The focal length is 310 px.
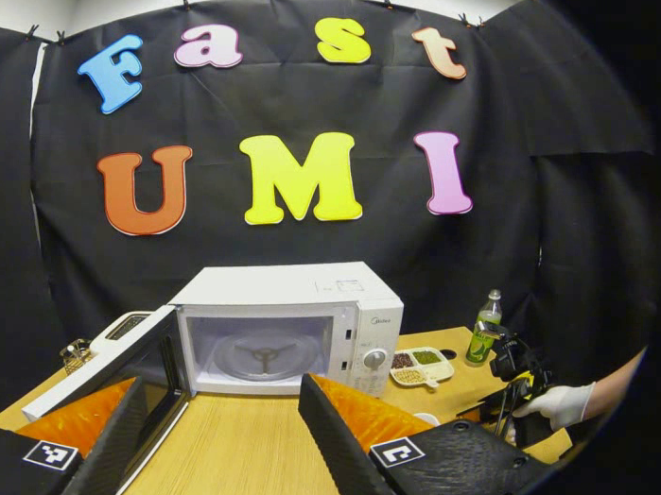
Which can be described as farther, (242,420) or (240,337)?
(240,337)

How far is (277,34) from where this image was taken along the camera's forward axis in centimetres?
78.3

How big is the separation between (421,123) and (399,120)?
0.253ft

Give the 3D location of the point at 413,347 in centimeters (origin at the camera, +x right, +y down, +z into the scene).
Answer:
(24.0, 29.1, 75.6)

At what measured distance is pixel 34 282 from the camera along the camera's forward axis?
0.607m

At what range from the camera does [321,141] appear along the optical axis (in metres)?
0.870

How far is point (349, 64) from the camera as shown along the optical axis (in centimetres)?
85.1

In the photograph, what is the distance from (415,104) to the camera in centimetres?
88.7

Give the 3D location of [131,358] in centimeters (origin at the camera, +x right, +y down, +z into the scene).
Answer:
(-24.9, 17.1, 30.8)

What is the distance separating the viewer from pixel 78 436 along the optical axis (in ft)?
0.191

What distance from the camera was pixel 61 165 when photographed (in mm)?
650

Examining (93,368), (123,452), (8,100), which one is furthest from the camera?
(8,100)

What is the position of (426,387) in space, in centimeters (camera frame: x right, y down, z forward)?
(23.5, 32.9, 57.2)

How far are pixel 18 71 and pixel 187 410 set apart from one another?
1.350 metres

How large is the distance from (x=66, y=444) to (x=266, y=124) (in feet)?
3.047

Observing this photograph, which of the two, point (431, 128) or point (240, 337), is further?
point (431, 128)

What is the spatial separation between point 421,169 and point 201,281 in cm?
73.8

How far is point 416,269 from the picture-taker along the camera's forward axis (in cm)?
93.6

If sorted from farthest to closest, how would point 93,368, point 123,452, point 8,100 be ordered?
1. point 8,100
2. point 93,368
3. point 123,452

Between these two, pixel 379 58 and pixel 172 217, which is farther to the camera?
pixel 379 58

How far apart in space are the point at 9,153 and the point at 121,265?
1.993 ft

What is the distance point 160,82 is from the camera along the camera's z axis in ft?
2.371

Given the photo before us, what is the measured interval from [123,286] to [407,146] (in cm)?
102.3
